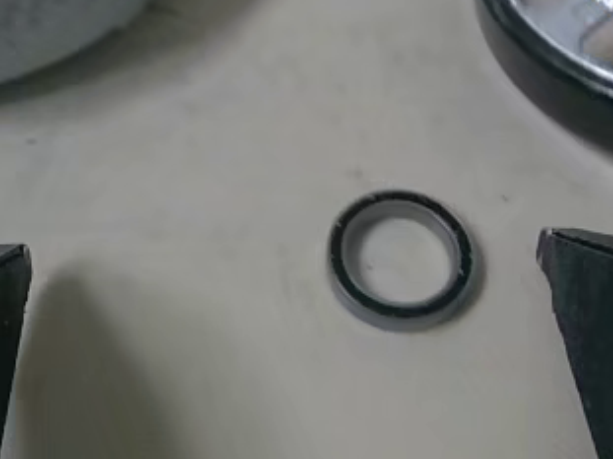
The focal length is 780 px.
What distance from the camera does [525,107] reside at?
0.13m

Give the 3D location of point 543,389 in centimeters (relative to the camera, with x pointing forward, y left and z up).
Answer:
(10.8, -3.1, -2.1)

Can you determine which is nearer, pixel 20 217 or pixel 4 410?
pixel 4 410

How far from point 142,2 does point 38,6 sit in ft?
0.07

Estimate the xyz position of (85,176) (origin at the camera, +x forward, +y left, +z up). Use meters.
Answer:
(0.119, 0.035, 0.008)

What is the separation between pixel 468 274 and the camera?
0.11 m

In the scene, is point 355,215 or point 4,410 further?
point 355,215

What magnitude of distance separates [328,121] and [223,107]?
0.02 metres

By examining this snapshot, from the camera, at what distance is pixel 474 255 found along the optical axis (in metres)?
0.12

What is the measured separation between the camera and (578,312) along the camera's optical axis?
0.310 feet

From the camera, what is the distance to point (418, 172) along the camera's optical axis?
0.398 feet

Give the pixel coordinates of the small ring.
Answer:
(403, 259)

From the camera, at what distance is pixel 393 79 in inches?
5.04

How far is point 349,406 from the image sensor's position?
10.6cm

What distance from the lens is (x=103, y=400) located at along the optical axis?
0.341 feet

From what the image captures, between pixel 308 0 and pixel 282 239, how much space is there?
0.05 meters
